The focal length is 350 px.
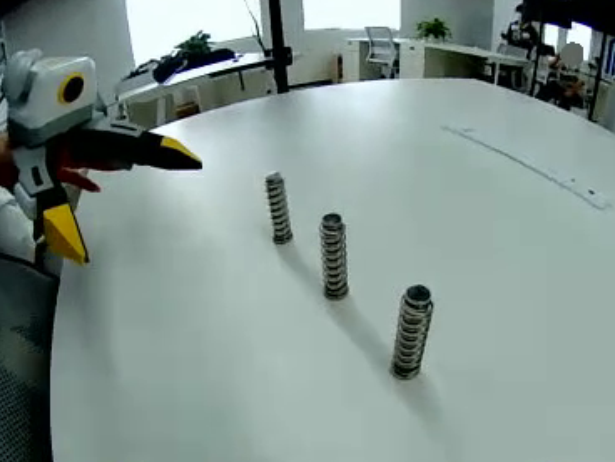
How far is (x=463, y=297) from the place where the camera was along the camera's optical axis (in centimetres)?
21.9

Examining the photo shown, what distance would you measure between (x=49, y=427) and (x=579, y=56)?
473.6 cm

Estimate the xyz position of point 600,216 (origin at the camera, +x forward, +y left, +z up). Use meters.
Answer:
(0.305, -0.331, 0.039)

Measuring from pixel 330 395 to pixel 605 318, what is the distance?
0.695ft

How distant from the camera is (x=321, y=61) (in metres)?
4.533

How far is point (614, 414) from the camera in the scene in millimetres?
126

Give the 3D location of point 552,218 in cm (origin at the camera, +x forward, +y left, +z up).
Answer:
(29.9, -24.6, 2.6)

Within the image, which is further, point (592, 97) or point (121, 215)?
point (592, 97)

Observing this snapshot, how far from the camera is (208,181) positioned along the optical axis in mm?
423

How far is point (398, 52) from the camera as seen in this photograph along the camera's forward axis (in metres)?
3.723

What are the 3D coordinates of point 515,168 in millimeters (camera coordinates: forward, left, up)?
(404, -266, 96)

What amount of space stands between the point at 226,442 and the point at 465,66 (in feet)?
14.191

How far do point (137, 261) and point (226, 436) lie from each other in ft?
0.647

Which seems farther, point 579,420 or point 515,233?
point 515,233

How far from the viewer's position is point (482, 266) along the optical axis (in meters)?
0.244

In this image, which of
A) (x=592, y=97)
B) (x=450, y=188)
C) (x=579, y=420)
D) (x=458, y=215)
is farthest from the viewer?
(x=592, y=97)

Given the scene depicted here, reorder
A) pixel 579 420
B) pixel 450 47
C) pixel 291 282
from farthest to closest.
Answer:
pixel 450 47 → pixel 291 282 → pixel 579 420

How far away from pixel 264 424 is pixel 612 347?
23.4 centimetres

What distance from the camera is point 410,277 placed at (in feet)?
0.794

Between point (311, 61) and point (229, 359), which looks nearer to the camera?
point (229, 359)

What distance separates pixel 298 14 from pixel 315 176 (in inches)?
183.29

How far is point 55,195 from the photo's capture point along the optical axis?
0.677 feet

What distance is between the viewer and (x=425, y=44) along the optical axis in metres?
3.227
